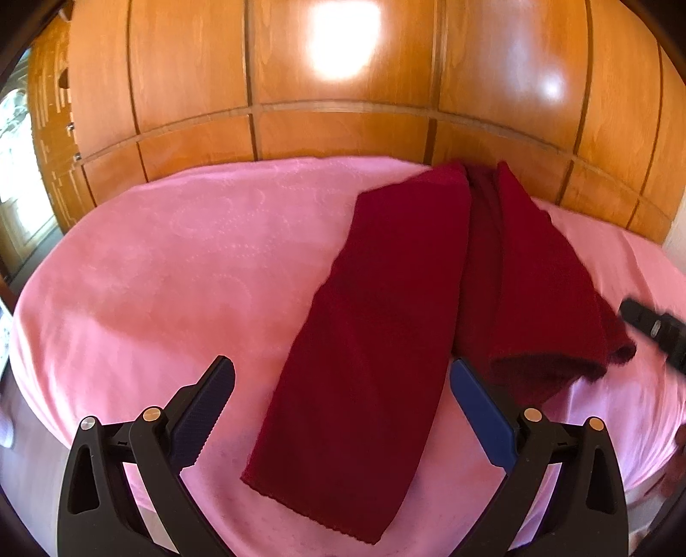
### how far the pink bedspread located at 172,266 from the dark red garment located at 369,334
23.4 centimeters

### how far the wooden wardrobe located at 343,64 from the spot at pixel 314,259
42.9 centimeters

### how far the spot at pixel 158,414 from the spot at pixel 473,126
62.3 centimeters

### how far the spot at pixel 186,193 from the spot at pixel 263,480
47.1 centimeters

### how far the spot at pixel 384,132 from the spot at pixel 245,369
51.3 centimeters

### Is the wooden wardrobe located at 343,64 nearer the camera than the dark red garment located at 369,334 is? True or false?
False

